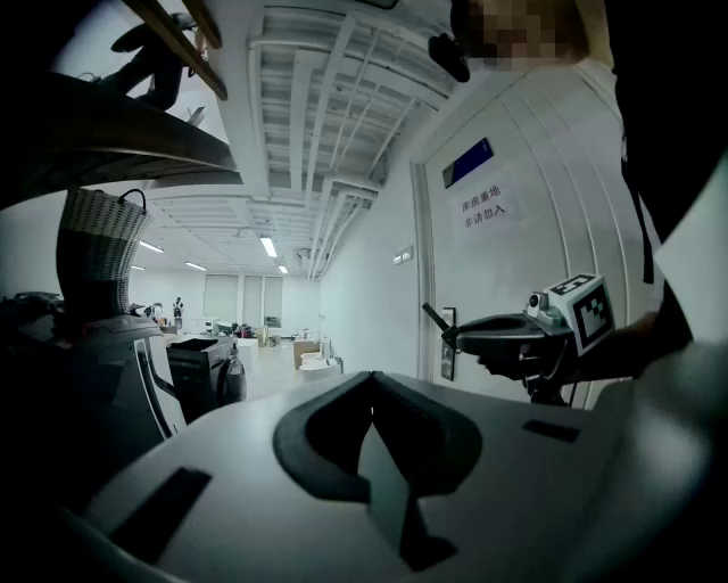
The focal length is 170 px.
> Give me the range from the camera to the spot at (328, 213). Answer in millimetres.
1980 millimetres
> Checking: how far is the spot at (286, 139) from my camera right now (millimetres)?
1173 millimetres
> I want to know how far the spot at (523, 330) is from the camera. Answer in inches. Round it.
6 inches
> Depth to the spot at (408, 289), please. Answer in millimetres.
1056 millimetres
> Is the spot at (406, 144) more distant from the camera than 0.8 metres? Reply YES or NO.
YES
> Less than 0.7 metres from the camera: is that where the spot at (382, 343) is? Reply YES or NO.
NO
